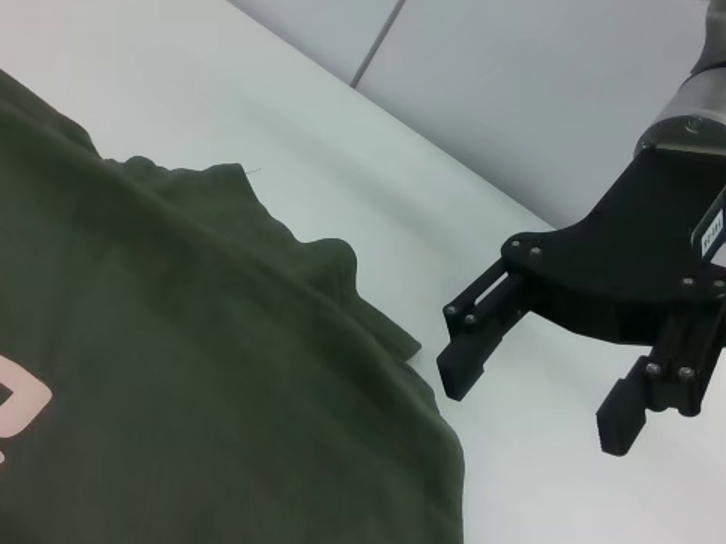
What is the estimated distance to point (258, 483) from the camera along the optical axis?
1.181ft

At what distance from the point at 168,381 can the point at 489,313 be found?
13.6cm

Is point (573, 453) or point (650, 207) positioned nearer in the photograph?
point (650, 207)

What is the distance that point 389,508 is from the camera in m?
0.387

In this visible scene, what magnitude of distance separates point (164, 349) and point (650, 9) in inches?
19.24

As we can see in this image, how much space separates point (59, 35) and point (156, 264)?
23.2 centimetres

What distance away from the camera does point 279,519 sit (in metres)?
0.351

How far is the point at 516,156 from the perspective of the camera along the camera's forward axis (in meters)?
0.775

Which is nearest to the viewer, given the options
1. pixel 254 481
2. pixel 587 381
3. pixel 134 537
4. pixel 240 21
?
pixel 134 537

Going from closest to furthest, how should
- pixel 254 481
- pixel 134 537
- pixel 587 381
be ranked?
pixel 134 537
pixel 254 481
pixel 587 381

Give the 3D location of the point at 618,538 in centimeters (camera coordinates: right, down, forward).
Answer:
(12.7, 13.3, 46.5)

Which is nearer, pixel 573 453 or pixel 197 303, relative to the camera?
pixel 197 303

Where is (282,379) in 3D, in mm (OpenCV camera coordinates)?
(-37, 50, 417)

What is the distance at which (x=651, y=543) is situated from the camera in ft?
1.566

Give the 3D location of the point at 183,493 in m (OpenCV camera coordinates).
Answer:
(-0.066, 0.082, 0.336)

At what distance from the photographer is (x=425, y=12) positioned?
75.7 centimetres

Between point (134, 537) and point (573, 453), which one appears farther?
point (573, 453)

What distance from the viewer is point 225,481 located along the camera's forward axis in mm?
352

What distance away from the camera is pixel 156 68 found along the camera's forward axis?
0.620m

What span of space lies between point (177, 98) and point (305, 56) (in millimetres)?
222

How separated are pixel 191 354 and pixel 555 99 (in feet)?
1.490

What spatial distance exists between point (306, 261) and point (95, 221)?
117mm

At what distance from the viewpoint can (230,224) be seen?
0.492 metres
